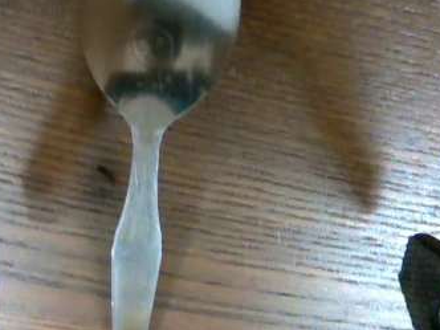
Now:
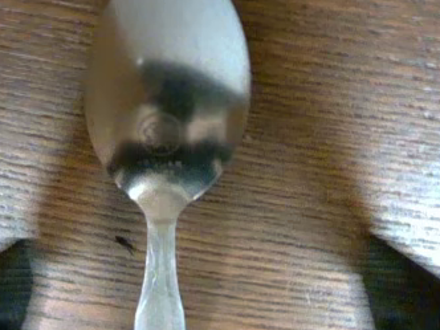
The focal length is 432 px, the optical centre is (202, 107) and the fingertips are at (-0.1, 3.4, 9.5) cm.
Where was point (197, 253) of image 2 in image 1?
[175, 186]
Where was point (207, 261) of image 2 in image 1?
[185, 195]
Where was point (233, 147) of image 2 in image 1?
[217, 76]
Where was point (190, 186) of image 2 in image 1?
[176, 103]
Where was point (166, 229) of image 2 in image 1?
[151, 148]
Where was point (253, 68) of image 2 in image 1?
out of view
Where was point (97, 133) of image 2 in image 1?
[88, 50]
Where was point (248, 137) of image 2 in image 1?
[232, 70]
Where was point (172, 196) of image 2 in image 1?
[159, 113]
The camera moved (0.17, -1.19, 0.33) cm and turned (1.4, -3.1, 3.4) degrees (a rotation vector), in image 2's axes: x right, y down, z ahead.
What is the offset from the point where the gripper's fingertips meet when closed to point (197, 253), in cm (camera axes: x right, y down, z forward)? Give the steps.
Match in image 1: (175, 186)
Lens distortion: small
With the camera's turn undone = (175, 186) rotated by (-1.4, 3.1, -3.4) degrees = (203, 198)
Disparity in y = 198 - 253 = -55 px
Pixels from centre = 198 - 107 = 91 px
Depth = (focal length * move down - pixels from centre * move ahead) / disparity = (432 * (-1.19) - 91 * 0.33) / (-55) = (-514.08 - 30.03) / (-55) = -544.11 / (-55) = 9.9 cm
Right of the camera = (x - centre x) * depth / focal length = (197 - 202) * 9.9 / 432 = -0.1 cm
Down from the camera = (y - centre y) * depth / focal length = (253 - 107) * 9.9 / 432 = 3.3 cm
From the fingertips = (right, down, depth) - fingertips = (-0.1, 3.3, 9.9) - (-0.1, 3.4, 9.5) = (0.0, -0.1, 0.4) cm
Between the fingers? yes
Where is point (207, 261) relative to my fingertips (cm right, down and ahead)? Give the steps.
Match in image 1: (185, 195)
Lens distortion: small
With the camera's turn undone = (185, 195) rotated by (-1.4, 3.1, -3.4) degrees = (214, 206)
Disparity in y = 206 - 261 = -55 px
Pixels from centre = 206 - 107 = 99 px
Depth = (focal length * move down - pixels from centre * move ahead) / disparity = (432 * (-1.19) - 99 * 0.33) / (-55) = (-514.08 - 32.67) / (-55) = -546.75 / (-55) = 9.9 cm
Right of the camera = (x - centre x) * depth / focal length = (207 - 202) * 9.9 / 432 = 0.1 cm
Down from the camera = (y - centre y) * depth / focal length = (261 - 107) * 9.9 / 432 = 3.5 cm
From the fingertips = (right, down, depth) - fingertips = (0.1, 3.5, 9.9) - (-0.1, 3.4, 9.5) = (0.2, 0.1, 0.4) cm
Between the fingers? yes
